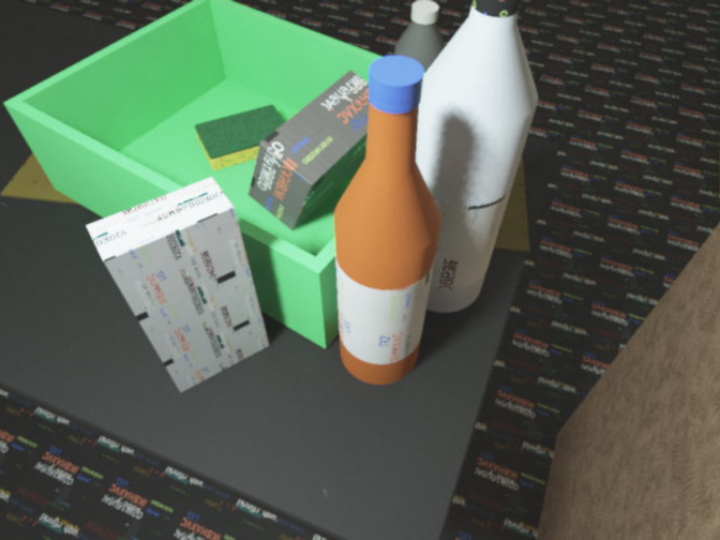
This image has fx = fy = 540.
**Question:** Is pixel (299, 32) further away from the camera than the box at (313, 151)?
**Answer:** yes

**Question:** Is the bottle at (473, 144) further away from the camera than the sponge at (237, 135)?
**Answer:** no

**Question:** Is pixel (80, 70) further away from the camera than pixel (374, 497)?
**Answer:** yes

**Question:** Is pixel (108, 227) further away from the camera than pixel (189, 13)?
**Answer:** no

